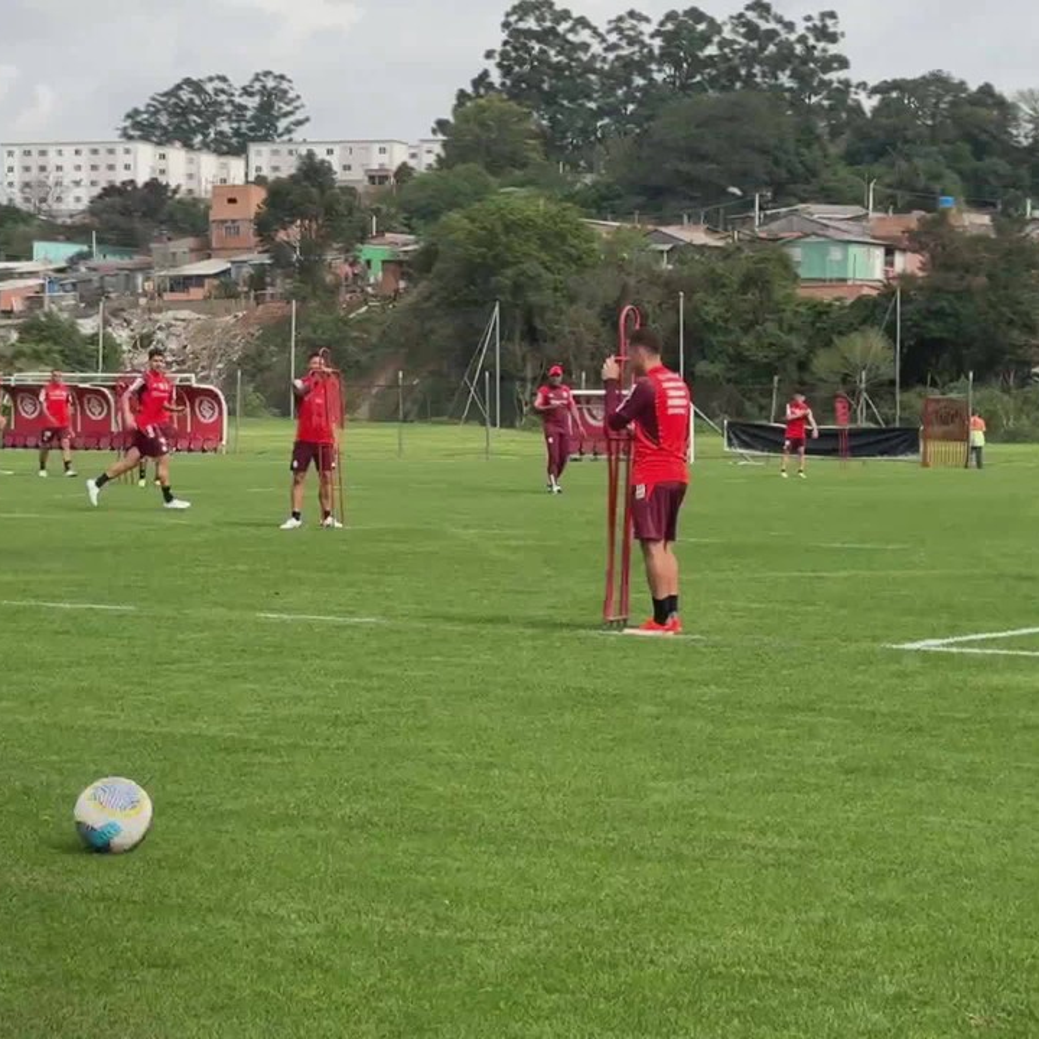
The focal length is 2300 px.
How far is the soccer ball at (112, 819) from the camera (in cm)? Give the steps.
Opposite edges: (72, 813), (153, 813)
True size ~ 27.0 cm
Apparent size = 153 - 72 = 81 px
Distance = focal length * true size / apparent size = 2300 * 27.0 / 81 = 766.7 cm
